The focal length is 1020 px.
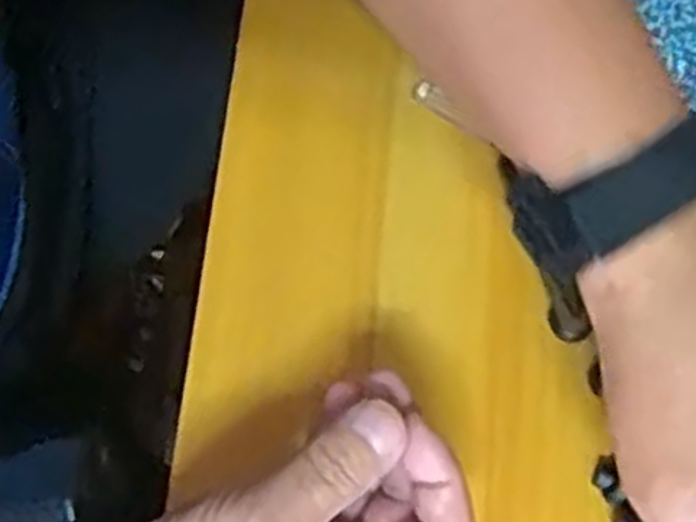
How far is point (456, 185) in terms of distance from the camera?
0.454 metres

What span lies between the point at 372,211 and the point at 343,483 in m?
0.149

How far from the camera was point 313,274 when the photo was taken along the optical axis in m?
0.433

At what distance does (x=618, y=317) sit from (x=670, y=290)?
0.76 inches

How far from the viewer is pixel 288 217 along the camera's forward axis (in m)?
0.440

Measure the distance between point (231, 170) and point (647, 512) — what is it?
222 millimetres

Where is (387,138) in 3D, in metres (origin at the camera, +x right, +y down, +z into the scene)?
(0.017, -0.054, 0.458)

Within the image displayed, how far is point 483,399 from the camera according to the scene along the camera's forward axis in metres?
0.420

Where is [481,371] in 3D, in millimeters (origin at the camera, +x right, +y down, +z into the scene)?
(54, 45, 424)

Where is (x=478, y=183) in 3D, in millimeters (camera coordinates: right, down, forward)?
(57, -34, 456)

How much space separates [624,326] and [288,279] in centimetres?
15.6

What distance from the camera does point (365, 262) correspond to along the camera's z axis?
438mm

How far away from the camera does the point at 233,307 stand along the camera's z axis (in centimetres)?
42.8

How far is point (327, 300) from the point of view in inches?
16.93

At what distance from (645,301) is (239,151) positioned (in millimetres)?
204

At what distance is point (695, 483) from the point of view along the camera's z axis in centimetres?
31.6

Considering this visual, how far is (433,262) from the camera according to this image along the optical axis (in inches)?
17.35
